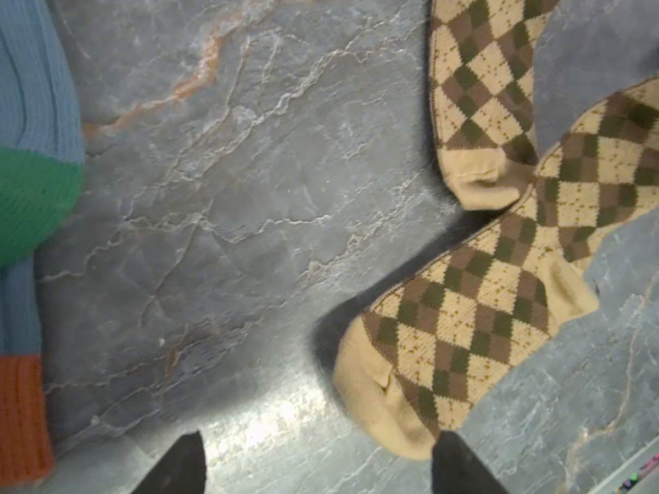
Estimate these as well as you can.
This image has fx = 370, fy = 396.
Can you estimate how far the held tan sock near (384, 406) is from pixel (32, 409)? Report lengths in inches. Reply in plain English. Answer: 5.3 inches
Taking pixel (160, 204) as the closer one, how much farther is pixel (523, 351)? Report lengths in inches. Reply in plain English. Answer: Just about 2.2 inches.
Roughly how far is pixel (635, 130) from pixel (160, 204) in the actual scene? Report lengths in inches. Reply in plain English. Answer: Roughly 8.2 inches in a straight line.
does the camera sit more than 8.7 inches from the held tan sock near (384, 406)
Return a boolean. Answer: false
How far does pixel (523, 351) sit from pixel (331, 225)? Report lengths in inches. Reply in plain English. Answer: Just about 4.8 inches.
2.7 inches — is pixel (85, 418) closer than that to the camera? Return a boolean. Answer: false
